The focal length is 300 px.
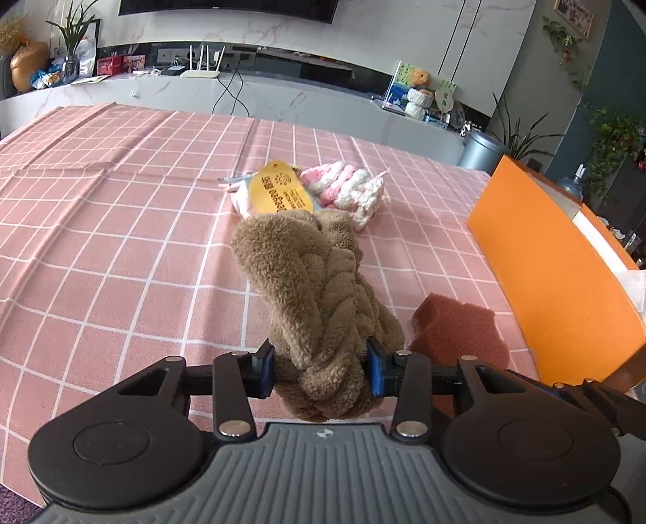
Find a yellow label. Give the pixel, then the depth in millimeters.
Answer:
(279, 191), 254 millimeters

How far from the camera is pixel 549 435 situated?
48mm

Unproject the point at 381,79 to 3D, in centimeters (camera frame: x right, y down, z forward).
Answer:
(32.6, -110.2, 146.3)

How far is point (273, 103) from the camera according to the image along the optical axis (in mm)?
1299

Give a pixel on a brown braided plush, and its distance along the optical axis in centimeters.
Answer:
(319, 290), 12.4 centimeters

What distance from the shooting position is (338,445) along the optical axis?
0.057 metres

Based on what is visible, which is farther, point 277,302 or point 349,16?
point 349,16

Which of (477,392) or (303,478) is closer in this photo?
(303,478)

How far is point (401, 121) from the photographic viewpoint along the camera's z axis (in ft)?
4.605

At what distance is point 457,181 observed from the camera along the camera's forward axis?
525 millimetres

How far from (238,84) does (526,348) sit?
1.507 m

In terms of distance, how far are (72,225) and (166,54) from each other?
1681 mm

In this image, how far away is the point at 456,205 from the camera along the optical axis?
1.415ft

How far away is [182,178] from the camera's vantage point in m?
0.301

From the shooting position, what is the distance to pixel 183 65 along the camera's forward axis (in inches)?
48.98

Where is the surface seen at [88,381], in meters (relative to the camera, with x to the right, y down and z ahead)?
(-0.143, 0.067, 0.130)

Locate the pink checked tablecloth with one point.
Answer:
(121,242)

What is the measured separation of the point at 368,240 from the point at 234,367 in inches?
9.07

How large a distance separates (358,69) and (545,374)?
1.724 metres

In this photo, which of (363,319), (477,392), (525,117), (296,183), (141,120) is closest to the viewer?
(477,392)
